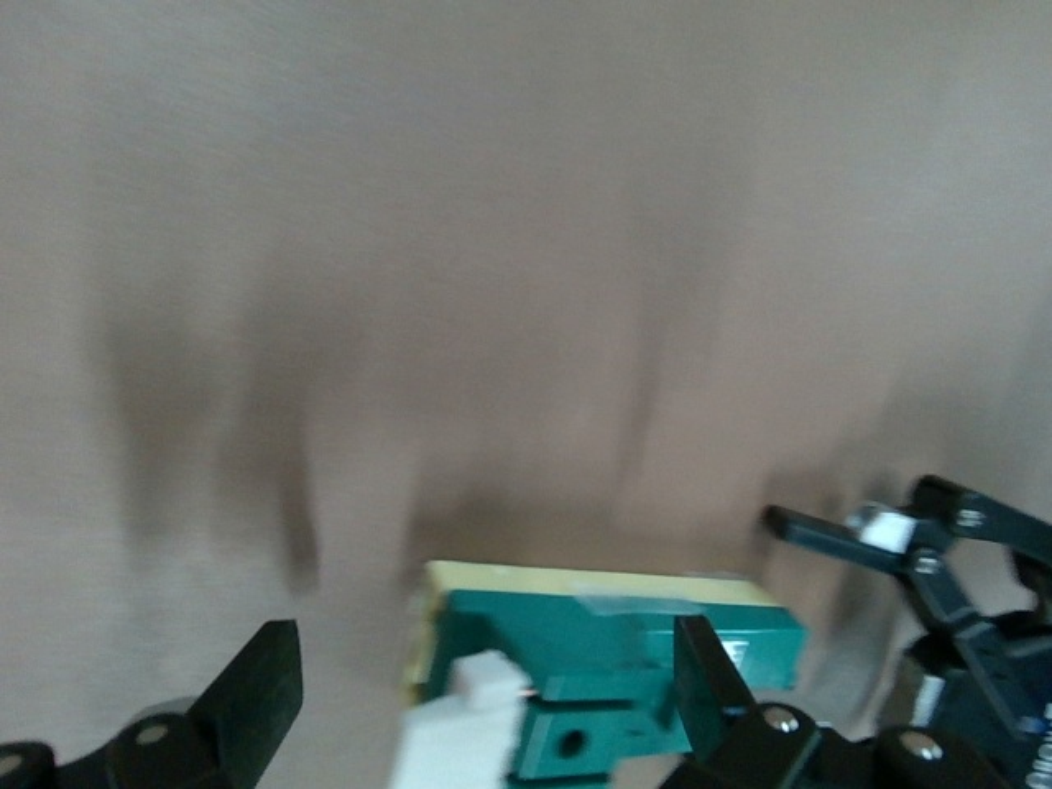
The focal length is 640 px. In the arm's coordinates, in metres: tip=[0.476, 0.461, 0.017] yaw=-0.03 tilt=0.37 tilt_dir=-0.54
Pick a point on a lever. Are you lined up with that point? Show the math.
Lever: at (469, 724)
Going straight down, the gripper lands at: (488, 628)
Offset right in the picture: about -0.012 m
Offset up in the picture: about -0.003 m
Picture right, in the arm's axes = (cos(yaw), sin(yaw)) = (cos(-0.03), sin(-0.03)) = (1.000, -0.030)
Picture up, in the arm's axes = (-sin(yaw), cos(yaw)) = (0.030, 1.000)
Move = offset right * picture right + offset up * picture up = -0.012 * (1.000, -0.030) + (-0.003) * (0.030, 1.000) = (-0.012, -0.003) m
New position = tip + move = (0.476, 0.461) + (-0.012, -0.003) = (0.464, 0.458) m
Distance to move = sqrt((-0.012)^2 + (-0.003)^2) = 0.012 m
Lined up (within 0.02 m)? 0.012 < 0.02, so yes
